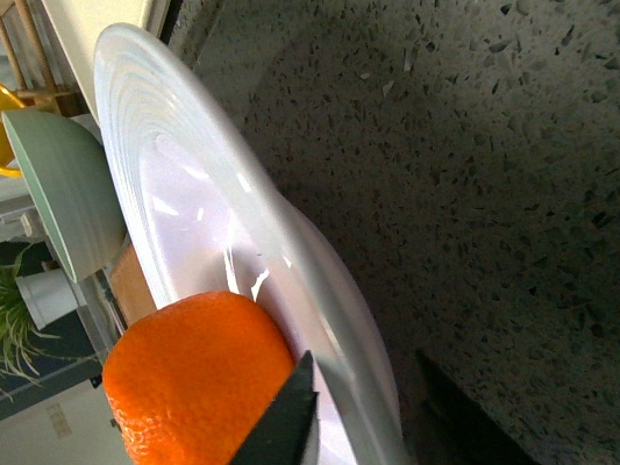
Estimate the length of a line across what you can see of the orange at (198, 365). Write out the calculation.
Physical size ≈ 6.6 cm
Endpoints: (133, 459), (246, 298)
Size in the image = √((246 - 133)² + (459 - 298)²) = 197 px
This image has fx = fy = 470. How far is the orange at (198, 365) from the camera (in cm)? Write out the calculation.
Distance from the camera = focal length · physical size / size in the image = 470 · 6.6 / 197 = 15.7 cm
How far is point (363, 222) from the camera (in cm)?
12.4
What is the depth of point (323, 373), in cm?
8.0
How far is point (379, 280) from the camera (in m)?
0.127
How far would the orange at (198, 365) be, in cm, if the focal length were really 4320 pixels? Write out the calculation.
Distance from the camera = focal length · physical size / size in the image = 4320 · 6.6 / 197 = 144.7 cm
